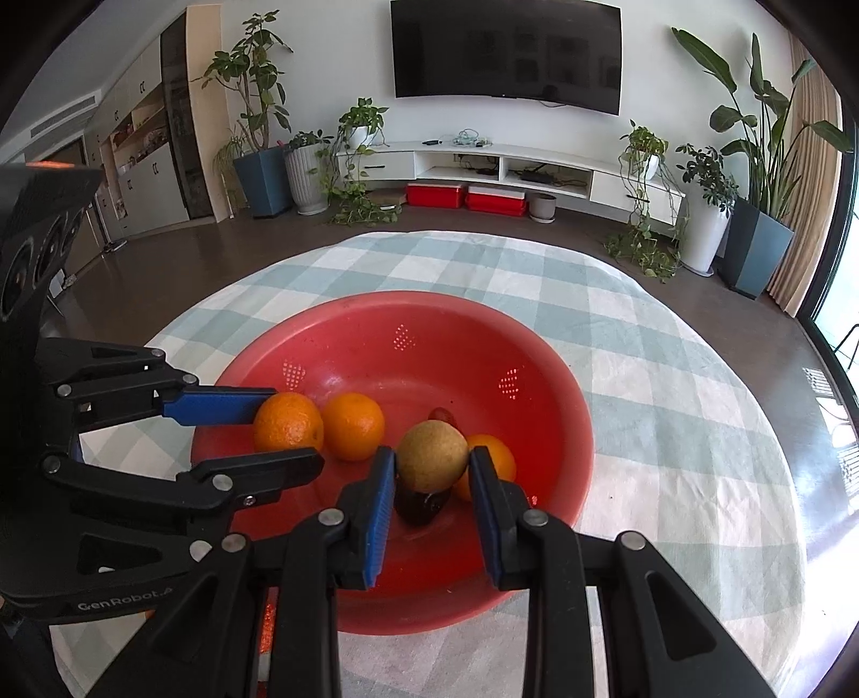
[INFO] the round brown fruit at x=430, y=451 real width: 0.028 metres
[INFO] nearest pick (the red colander bowl at x=419, y=352, the round brown fruit at x=430, y=451): the round brown fruit
[INFO] line length the red colander bowl at x=419, y=352 to the round brown fruit at x=430, y=451: 0.118 metres
